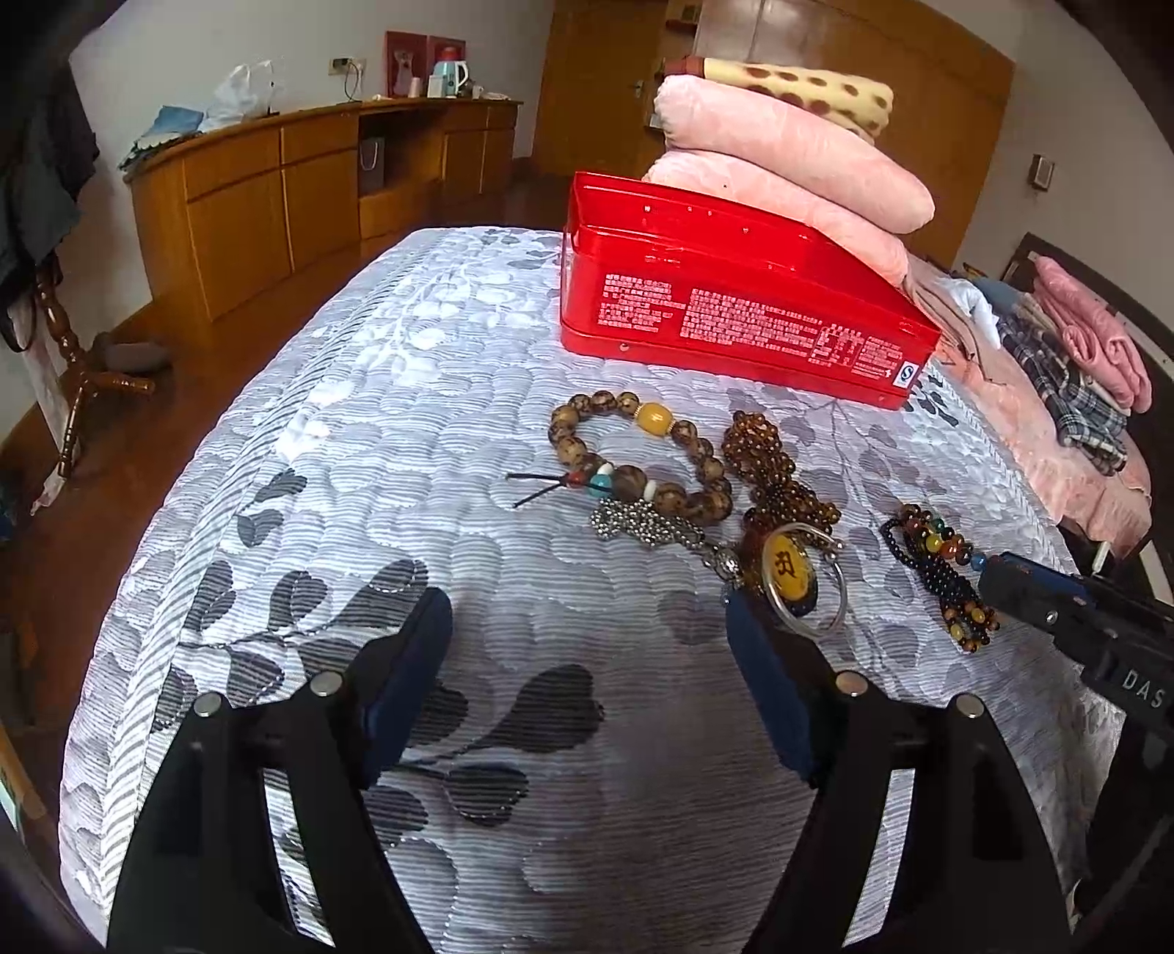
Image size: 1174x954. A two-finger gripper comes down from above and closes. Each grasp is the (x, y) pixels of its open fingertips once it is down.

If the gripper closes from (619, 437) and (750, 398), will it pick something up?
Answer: No

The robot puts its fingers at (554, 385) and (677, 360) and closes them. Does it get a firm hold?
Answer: No

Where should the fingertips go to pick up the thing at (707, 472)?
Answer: [[543, 495], [712, 431]]

